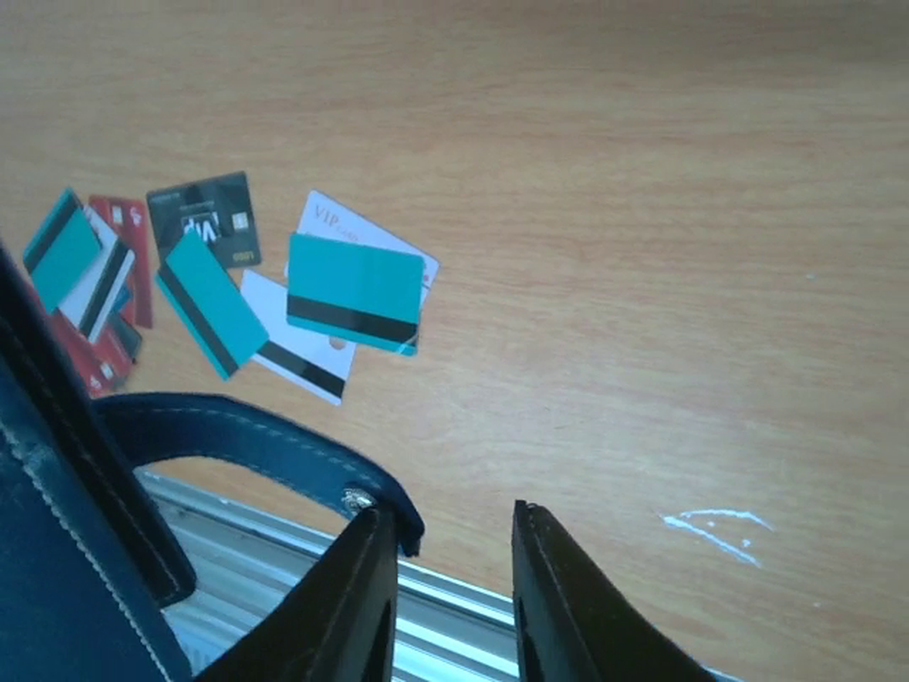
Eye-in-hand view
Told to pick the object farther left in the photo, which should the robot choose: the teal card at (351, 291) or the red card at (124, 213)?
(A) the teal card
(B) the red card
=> B
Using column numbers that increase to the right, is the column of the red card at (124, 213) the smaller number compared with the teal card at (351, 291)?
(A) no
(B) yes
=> B
